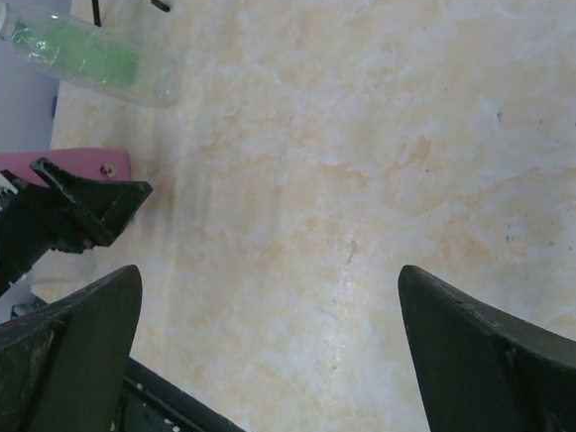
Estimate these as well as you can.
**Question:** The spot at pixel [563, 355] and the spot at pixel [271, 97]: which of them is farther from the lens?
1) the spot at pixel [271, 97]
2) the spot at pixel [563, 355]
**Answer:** 1) the spot at pixel [271, 97]

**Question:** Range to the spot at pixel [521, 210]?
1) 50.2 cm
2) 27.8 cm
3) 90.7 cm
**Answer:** 2) 27.8 cm

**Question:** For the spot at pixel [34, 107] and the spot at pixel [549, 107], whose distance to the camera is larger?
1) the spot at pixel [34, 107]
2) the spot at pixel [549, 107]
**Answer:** 1) the spot at pixel [34, 107]

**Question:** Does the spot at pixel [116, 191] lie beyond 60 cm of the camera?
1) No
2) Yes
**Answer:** 1) No

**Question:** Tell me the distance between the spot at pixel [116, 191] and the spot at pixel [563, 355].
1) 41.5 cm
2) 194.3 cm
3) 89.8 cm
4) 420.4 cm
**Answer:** 1) 41.5 cm

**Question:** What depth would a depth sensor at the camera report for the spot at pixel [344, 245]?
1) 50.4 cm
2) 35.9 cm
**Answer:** 2) 35.9 cm

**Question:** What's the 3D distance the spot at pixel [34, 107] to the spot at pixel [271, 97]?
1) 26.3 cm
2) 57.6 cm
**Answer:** 2) 57.6 cm

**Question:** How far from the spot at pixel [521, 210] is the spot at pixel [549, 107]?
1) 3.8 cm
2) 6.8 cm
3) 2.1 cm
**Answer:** 2) 6.8 cm

